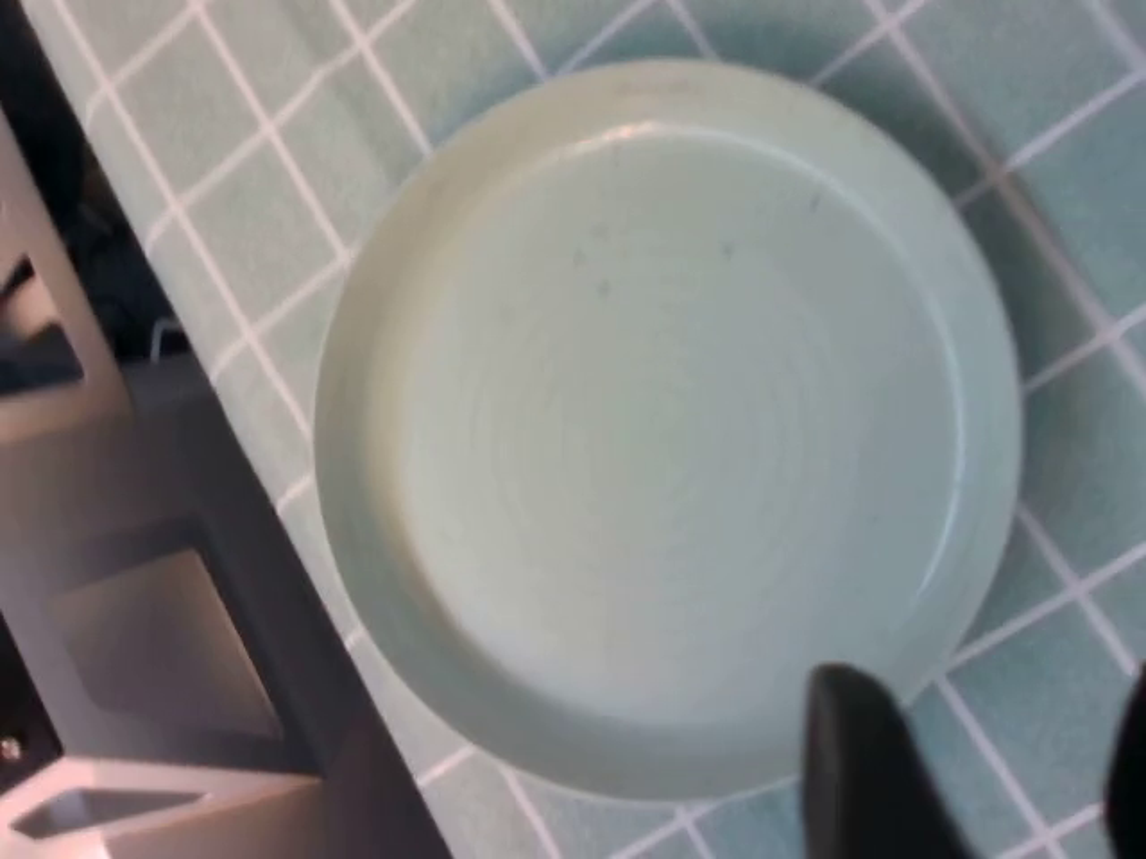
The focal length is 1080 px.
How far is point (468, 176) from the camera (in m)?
0.328
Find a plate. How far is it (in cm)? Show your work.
Pixel: (667, 416)
Edge pixels: (364, 625), (963, 229)
Apparent span = √((963 − 364)² + (625 − 229)²) = 718 px
True span ≈ 20.5 cm
Depth = focal length × true span ÷ apparent span = 1080 × 20.5 ÷ 718 = 30.8 cm
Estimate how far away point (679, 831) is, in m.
0.318
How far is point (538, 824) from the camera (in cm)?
33.3
